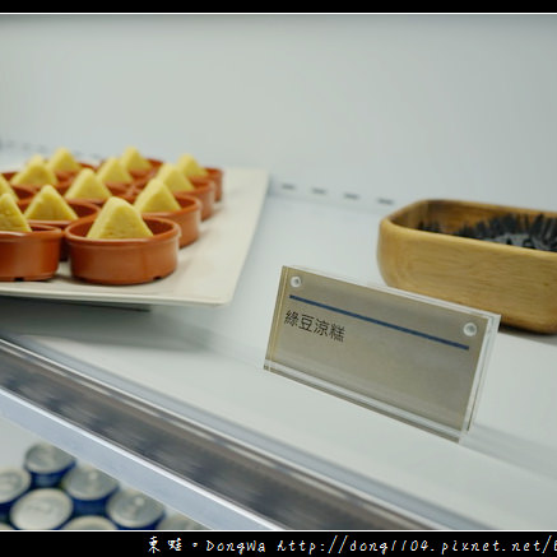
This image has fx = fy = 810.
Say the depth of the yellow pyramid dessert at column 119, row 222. Its depth is about 62.1 cm.
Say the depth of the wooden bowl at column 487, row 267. Its depth is about 57.9 cm.
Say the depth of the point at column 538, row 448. Its depth is about 48.2 cm.
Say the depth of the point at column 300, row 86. Its depth is about 96.3 cm.
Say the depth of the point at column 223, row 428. Its depth is about 49.6 cm.
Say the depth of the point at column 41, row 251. Its depth is about 61.3 cm.
